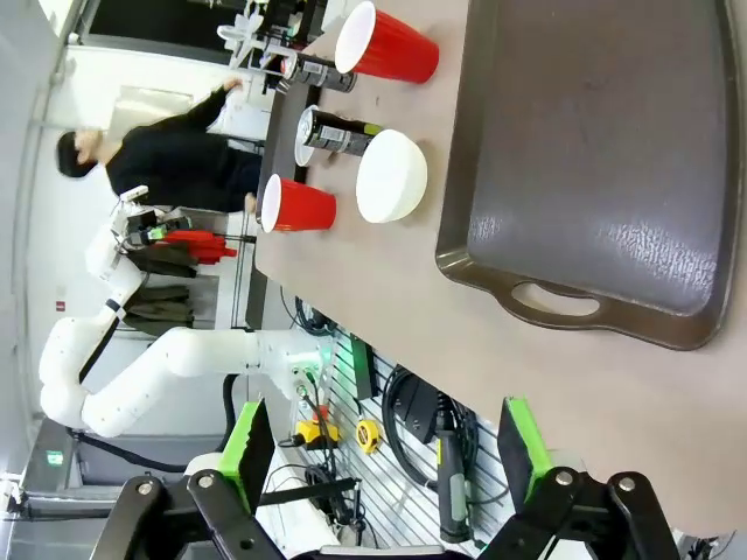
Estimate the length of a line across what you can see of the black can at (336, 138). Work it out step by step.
Physical span ≈ 4.6 cm
Edge pixels: (333, 151), (342, 119)
Span in pixels = sqrt((342 - 333)^2 + (151 - 119)^2) = 33 px
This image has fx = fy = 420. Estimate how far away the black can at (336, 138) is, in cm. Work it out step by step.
Depth = focal length * physical span / span in pixels = 420 * 4.6 / 33 = 58.5 cm
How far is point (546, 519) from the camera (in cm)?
7.9
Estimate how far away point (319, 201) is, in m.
0.695
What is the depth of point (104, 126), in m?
3.159
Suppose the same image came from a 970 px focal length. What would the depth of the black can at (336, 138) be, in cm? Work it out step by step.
Depth = focal length * physical span / span in pixels = 970 * 4.6 / 33 = 135.2 cm
